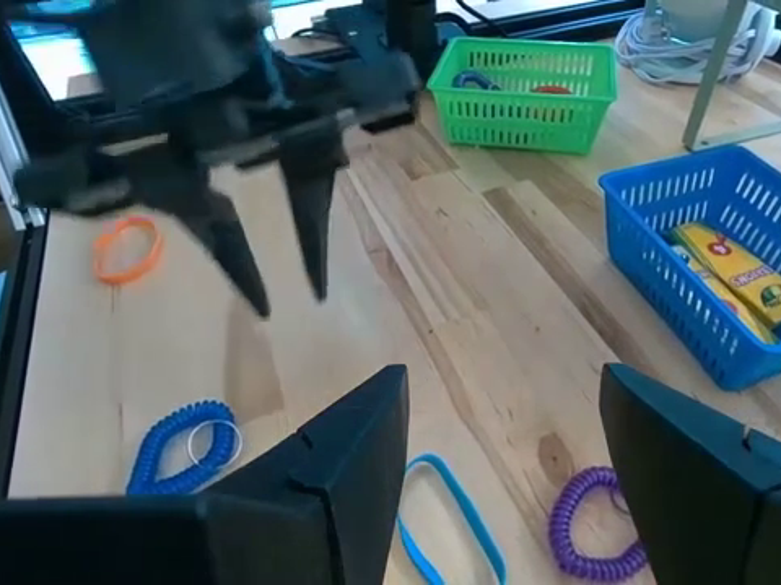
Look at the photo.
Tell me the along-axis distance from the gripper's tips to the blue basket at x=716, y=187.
About 11 in along the axis.
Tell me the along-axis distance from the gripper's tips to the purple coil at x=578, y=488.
About 4 in along the axis.
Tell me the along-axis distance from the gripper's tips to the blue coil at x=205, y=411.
About 5 in along the axis.
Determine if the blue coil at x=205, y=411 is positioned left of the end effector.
yes
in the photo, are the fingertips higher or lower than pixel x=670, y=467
The fingertips are higher in the photo.
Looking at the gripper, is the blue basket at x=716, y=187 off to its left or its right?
Right for the blue basket at x=716, y=187.
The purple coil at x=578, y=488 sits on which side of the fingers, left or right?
Right.
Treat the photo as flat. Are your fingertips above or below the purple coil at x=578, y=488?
In the photo, the fingertips are above the purple coil at x=578, y=488.
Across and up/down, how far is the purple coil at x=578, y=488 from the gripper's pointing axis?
Move 2 in to the right and 5 in down.
